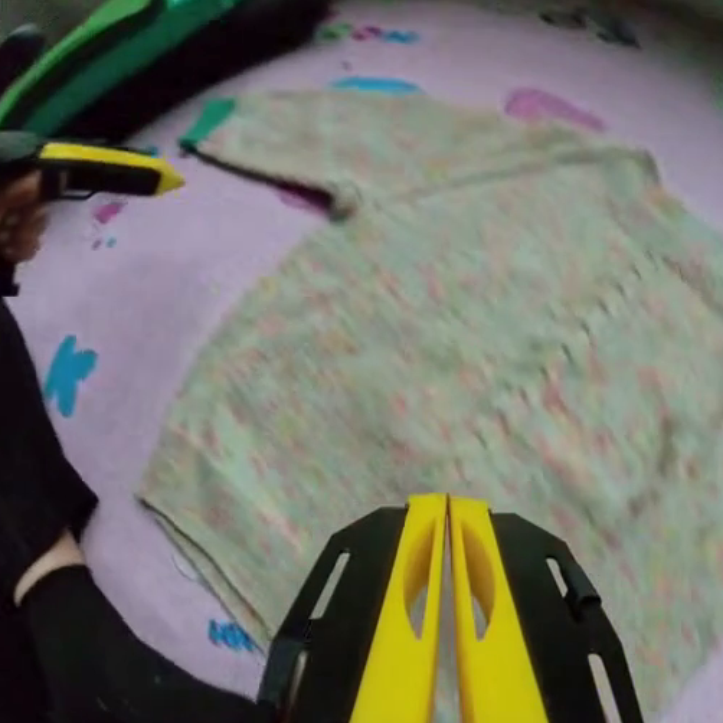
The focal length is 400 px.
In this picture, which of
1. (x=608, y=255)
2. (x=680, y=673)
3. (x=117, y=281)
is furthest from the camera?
(x=117, y=281)

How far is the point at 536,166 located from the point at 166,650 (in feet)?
1.487

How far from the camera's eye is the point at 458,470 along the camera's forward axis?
210 mm

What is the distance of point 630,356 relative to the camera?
8.19 inches

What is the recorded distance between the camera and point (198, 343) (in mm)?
307

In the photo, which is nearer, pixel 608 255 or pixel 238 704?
pixel 238 704

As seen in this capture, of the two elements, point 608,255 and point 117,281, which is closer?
point 608,255

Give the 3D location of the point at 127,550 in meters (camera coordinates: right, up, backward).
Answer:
(-0.192, -0.130, -0.271)

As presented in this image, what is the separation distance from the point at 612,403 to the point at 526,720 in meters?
0.201

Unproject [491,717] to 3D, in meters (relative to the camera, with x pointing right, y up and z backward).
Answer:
(0.019, -0.055, -0.044)

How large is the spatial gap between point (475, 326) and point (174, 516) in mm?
235

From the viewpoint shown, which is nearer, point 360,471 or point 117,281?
point 360,471

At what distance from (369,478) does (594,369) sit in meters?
0.146

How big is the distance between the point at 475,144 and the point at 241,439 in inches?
11.08

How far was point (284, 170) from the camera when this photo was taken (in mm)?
346

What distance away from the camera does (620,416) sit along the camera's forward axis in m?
0.197

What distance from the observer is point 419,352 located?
244mm

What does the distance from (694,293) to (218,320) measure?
336 millimetres

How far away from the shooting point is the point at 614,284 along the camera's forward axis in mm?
228

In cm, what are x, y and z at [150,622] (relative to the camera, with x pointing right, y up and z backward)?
(-17.1, -17.7, -24.4)

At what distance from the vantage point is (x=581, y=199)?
26.4 cm

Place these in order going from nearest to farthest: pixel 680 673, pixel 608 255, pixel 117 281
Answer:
pixel 680 673 → pixel 608 255 → pixel 117 281

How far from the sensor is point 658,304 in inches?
8.58
